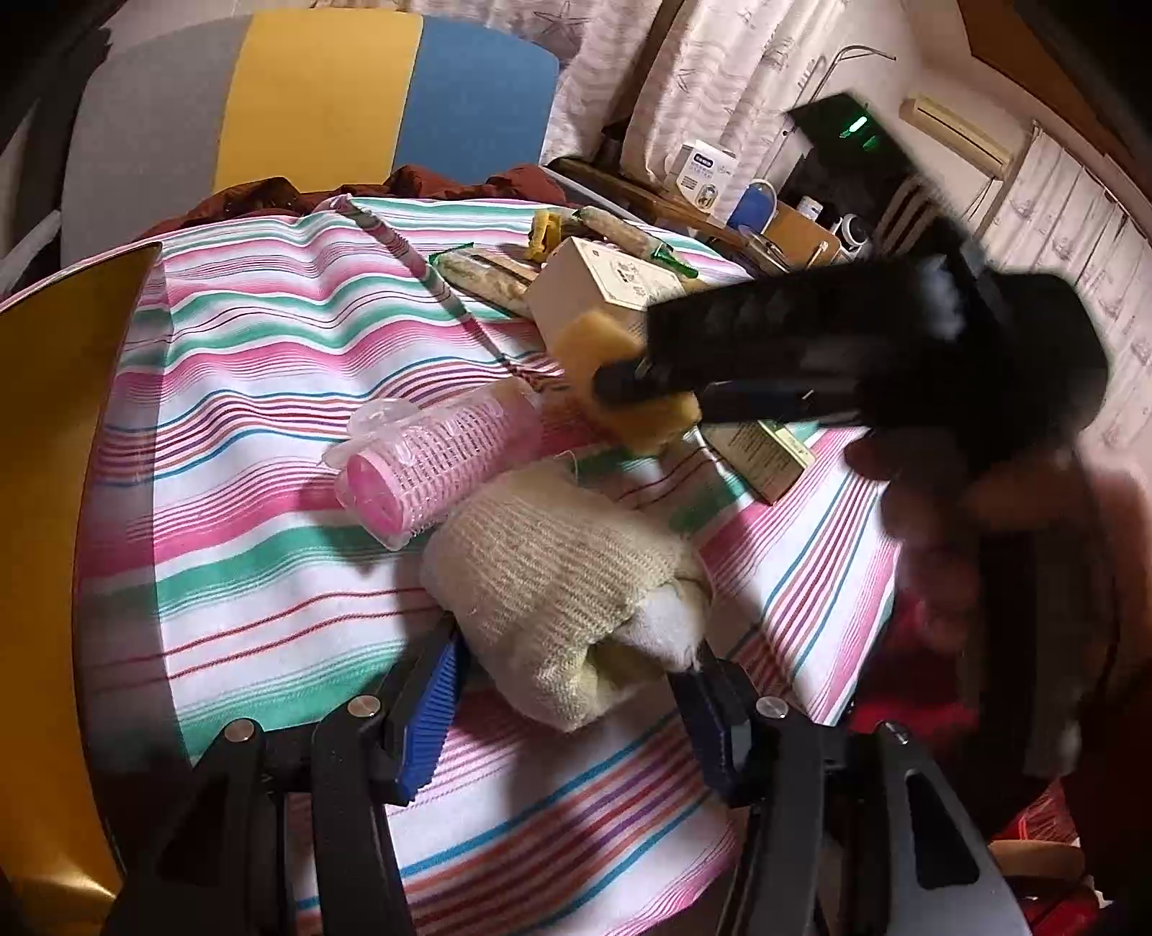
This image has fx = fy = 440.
Prompt: Please check if the rolled cream knit cloth's width goes beyond 20mm.
[1] No [2] Yes
Response: 2

Prompt: Which of the rolled cream knit cloth and the striped tablecloth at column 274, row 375 is at the greater distance from the camera?
[1] the striped tablecloth [2] the rolled cream knit cloth
Response: 1

Prompt: Give me the direct distance from the striped tablecloth to the rolled cream knit cloth at column 562, row 584.
[1] 621mm [2] 320mm [3] 165mm
Response: 3

